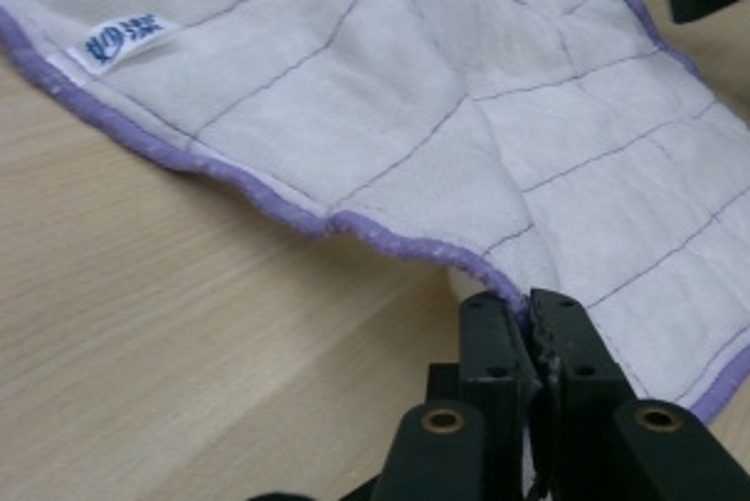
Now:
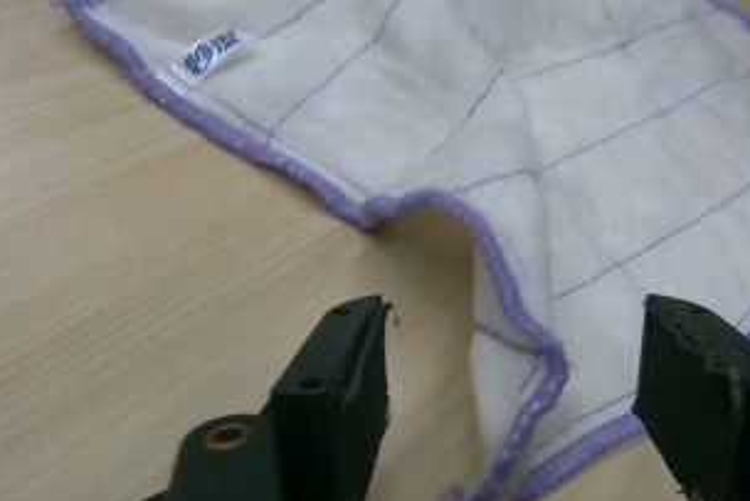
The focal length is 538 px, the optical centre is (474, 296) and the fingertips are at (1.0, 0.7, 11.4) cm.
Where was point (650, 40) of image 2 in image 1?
[602, 74]
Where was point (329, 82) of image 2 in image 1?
[270, 85]
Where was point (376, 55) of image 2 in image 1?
[326, 61]
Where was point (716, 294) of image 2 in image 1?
[681, 343]
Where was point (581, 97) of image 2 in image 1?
[539, 126]
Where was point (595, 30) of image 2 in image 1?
[551, 59]
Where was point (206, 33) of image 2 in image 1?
[116, 15]
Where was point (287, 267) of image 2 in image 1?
[210, 302]
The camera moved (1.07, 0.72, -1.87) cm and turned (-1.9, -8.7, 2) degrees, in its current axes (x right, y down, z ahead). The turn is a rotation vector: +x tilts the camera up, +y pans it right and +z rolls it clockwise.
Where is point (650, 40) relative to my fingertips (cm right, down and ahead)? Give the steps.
Match in image 1: (602, 74)
Lens distortion: small
With the camera's turn undone = (602, 74) rotated by (1.9, 8.7, -2) degrees = (686, 35)
Shift in x = 686 - 650 = 36 px
Pixels from centre = 686 - 474 = 212 px
Depth = (focal length × move right - pixels from centre × move ahead) / shift = (538 × 1.07 - 212 × (-1.87)) / 36 = (575.66 - (-396.44)) / 36 = 972.1 / 36 = 27.0 cm
Right of the camera ≈ 8.9 cm
Down from the camera ≈ -13.0 cm
From the fingertips = (right, down, depth) - fingertips = (8.9, -13.0, 27.0) - (1.0, 0.7, 11.4) = (7.9, -13.7, 15.6) cm
Is that point where the fingertips would close? no
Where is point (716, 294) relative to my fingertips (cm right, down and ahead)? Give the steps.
Match in image 1: (681, 343)
Lens distortion: small
With the camera's turn undone = (681, 343) rotated by (1.9, 8.7, -2) degrees = (782, 319)
Shift in x = 782 - 716 = 66 px
Pixels from centre = 782 - 474 = 308 px
Depth = (focal length × move right - pixels from centre × move ahead) / shift = (538 × 1.07 - 308 × (-1.87)) / 66 = (575.66 - (-575.96)) / 66 = 1151.62 / 66 = 17.4 cm
Right of the camera = (x - centre x) × depth / focal length = (716 - 474) × 17.4 / 538 = 7.8 cm
Down from the camera = (y - centre y) × depth / focal length = (294 - 296) × 17.4 / 538 = -0.1 cm
From the fingertips = (right, down, depth) - fingertips = (7.8, -0.1, 17.4) - (1.0, 0.7, 11.4) = (6.8, -0.8, 6.0) cm
Is that point where the fingertips would close? no
